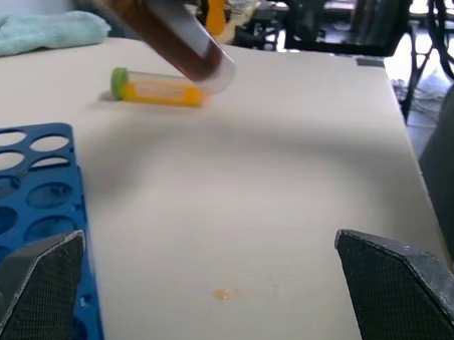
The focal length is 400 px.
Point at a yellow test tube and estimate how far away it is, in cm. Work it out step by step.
Location: (130, 85)
Edges: (111, 82), (204, 96)
Span in pixels = √((204 − 111)² + (96 − 82)²) = 94 px
Real span ≈ 10.6 cm
Depth = focal length × real span ÷ span in pixels = 400 × 10.6 ÷ 94 = 45.1 cm
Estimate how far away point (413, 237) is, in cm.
26.8
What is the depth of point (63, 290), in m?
0.09
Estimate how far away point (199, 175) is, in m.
0.33
